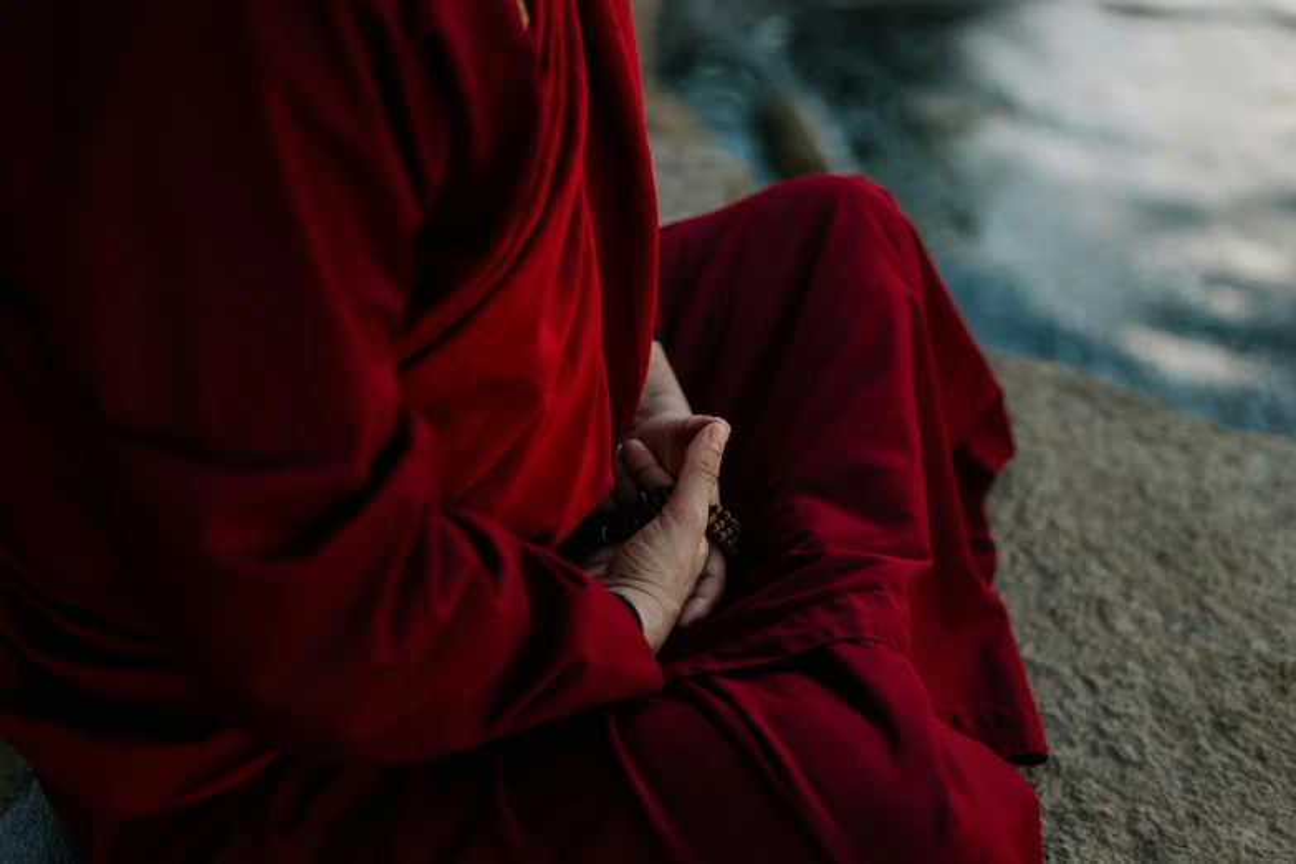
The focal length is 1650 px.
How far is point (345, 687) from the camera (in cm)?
82.2
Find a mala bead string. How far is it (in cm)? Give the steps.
Location: (654, 507)
Edges: (613, 513), (742, 532)
Size in the image = √((742 − 613)² + (532 − 513)²) = 130 px
True size ≈ 8.5 cm
Distance from the camera = focal length × true size / size in the image = 1650 × 8.5 / 130 = 107.9 cm
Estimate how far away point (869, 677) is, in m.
0.946
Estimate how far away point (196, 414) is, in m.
0.764
